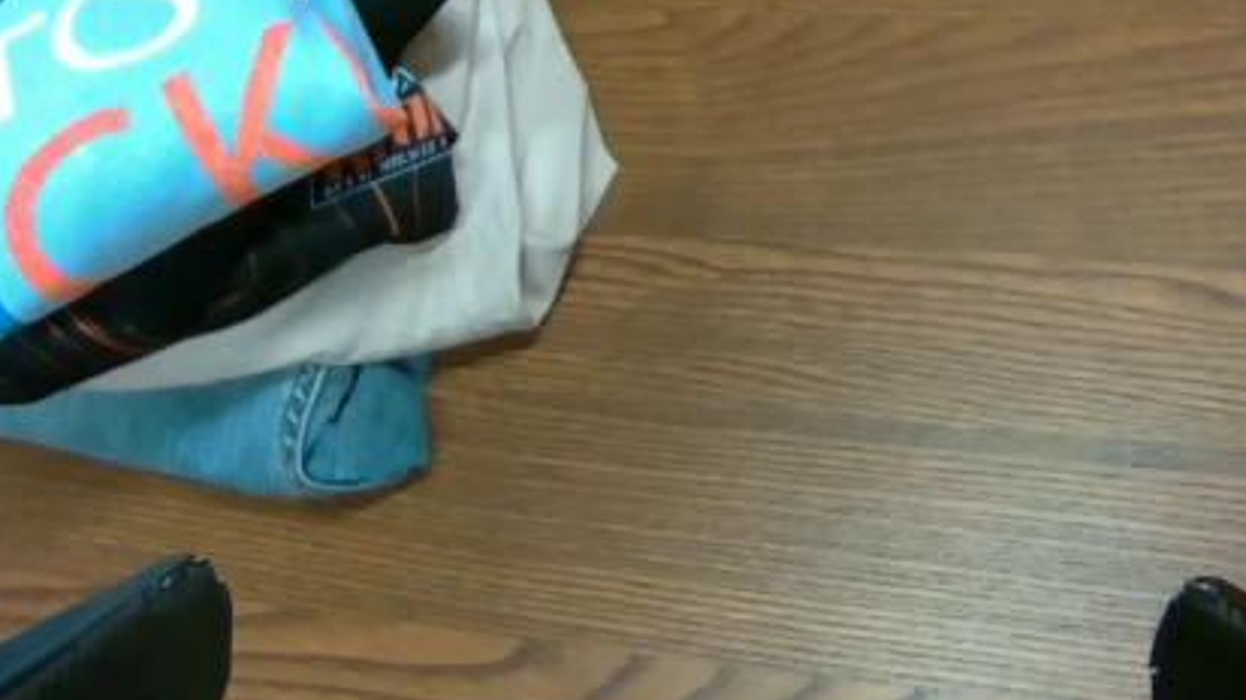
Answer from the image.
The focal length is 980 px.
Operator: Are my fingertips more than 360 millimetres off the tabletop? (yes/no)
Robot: No
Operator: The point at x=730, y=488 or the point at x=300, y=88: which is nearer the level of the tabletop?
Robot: The point at x=730, y=488
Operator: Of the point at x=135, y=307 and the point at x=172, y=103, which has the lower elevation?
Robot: The point at x=135, y=307
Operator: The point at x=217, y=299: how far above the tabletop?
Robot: 79 millimetres
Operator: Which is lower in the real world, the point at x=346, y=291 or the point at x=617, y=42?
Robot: The point at x=617, y=42
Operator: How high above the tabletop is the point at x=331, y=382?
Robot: 33 millimetres
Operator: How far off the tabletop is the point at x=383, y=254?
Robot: 55 millimetres
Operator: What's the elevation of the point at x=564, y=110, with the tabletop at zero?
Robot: 23 millimetres
